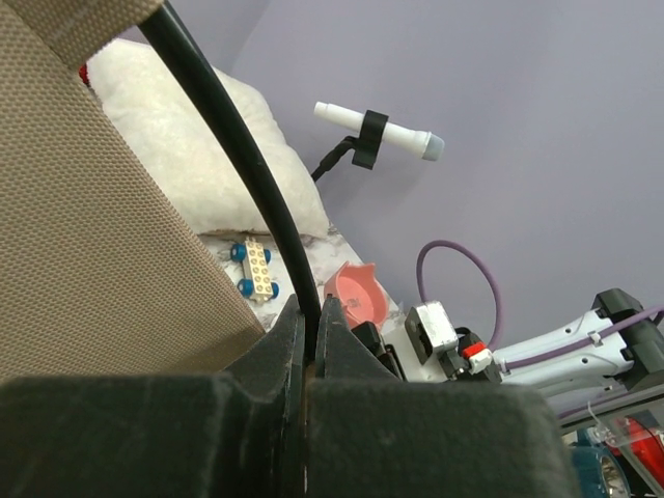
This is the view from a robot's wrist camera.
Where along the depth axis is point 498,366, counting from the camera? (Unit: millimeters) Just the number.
433
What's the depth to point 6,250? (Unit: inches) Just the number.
3.8
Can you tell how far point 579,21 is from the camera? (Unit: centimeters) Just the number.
60.6
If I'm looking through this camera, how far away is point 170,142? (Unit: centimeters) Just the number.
54.4
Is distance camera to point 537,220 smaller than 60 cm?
no
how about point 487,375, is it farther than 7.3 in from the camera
yes
